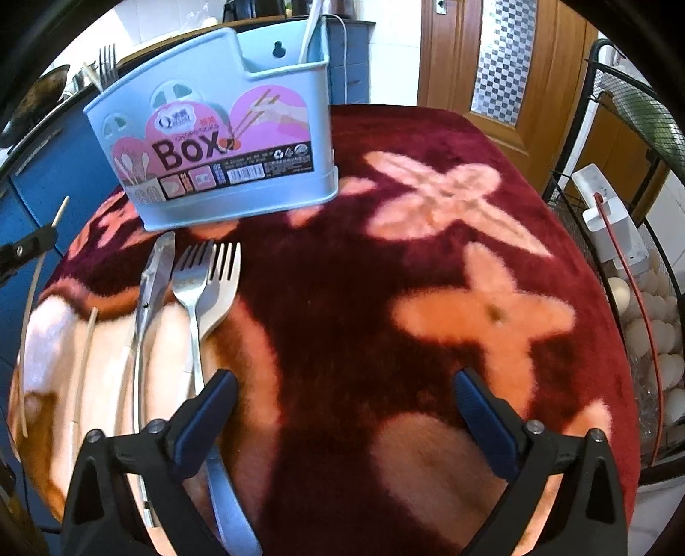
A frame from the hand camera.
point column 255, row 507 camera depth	76 mm
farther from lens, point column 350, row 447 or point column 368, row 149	point column 368, row 149
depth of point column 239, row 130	132 mm
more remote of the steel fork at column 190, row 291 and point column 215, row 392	the steel fork at column 190, row 291
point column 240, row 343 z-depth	118 mm
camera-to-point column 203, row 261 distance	131 mm
